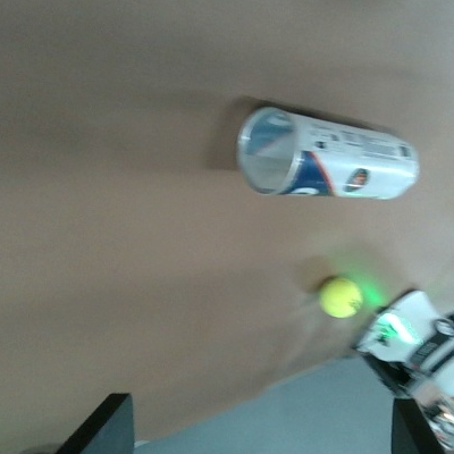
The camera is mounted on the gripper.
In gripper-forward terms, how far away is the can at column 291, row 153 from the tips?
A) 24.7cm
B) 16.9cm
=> A
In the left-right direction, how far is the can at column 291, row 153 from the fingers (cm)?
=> 1.0cm to the right
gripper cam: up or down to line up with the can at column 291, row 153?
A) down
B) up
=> B
